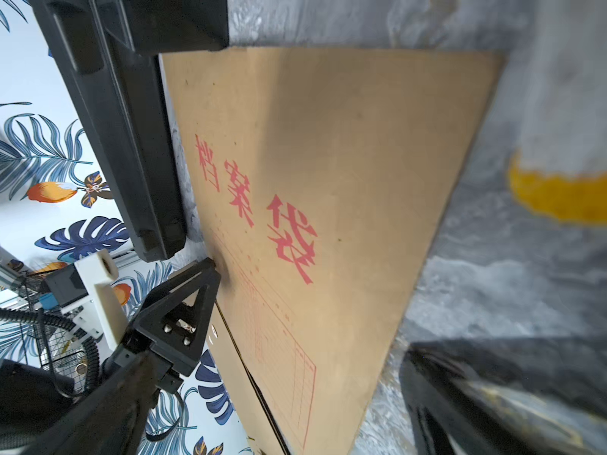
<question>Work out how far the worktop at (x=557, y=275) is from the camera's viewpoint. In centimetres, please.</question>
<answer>5.7 centimetres</answer>
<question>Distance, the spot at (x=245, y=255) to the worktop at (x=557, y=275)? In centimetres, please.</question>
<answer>18.0 centimetres</answer>
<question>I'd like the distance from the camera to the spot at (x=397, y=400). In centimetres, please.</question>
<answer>11.2 centimetres</answer>
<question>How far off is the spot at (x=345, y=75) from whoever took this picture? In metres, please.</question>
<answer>0.079 metres</answer>
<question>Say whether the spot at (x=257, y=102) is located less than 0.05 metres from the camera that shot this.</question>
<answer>no</answer>
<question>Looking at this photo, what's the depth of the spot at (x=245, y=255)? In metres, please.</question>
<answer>0.206 metres</answer>
